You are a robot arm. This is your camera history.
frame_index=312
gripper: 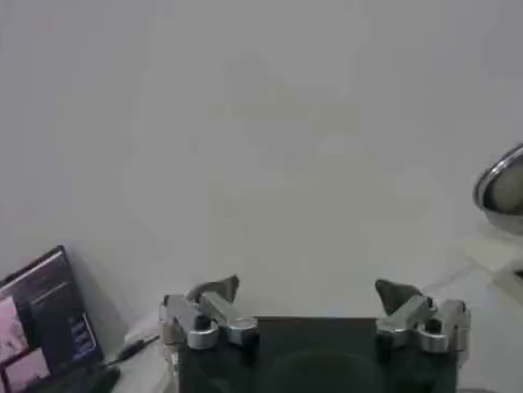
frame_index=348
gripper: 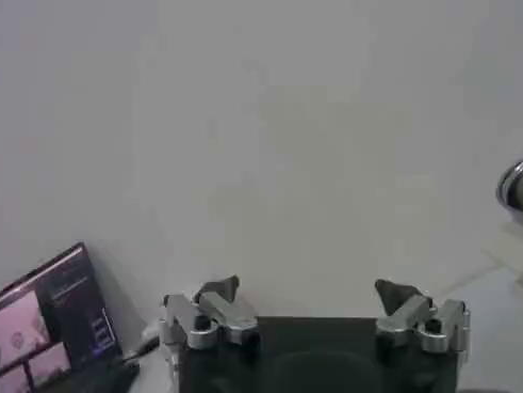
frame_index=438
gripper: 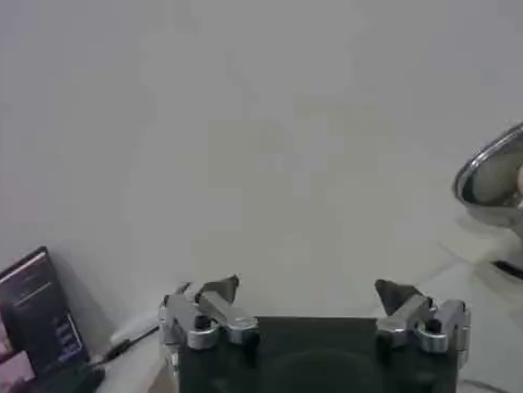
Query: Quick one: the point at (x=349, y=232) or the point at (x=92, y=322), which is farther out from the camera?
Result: The point at (x=92, y=322)
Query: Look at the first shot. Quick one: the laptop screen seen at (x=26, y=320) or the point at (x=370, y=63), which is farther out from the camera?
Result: The laptop screen seen at (x=26, y=320)
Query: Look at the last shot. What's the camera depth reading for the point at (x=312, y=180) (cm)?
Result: 65.9 centimetres
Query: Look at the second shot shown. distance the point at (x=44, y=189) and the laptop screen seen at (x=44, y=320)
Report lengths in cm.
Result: 28.7 centimetres
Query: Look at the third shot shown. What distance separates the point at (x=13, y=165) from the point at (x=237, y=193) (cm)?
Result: 46.7 centimetres
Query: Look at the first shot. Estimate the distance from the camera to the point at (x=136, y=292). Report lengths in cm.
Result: 77.7 centimetres
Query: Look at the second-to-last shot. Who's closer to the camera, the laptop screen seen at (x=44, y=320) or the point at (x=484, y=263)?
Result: The point at (x=484, y=263)
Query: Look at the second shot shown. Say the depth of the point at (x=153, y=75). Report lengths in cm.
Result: 69.9 centimetres
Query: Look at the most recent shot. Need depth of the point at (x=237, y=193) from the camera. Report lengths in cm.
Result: 68.9 centimetres
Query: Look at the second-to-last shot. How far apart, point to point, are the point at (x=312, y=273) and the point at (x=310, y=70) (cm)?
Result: 38.8 centimetres
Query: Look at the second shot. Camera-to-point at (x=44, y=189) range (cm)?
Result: 80.2 centimetres
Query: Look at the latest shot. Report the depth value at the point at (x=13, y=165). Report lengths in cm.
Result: 75.7 centimetres
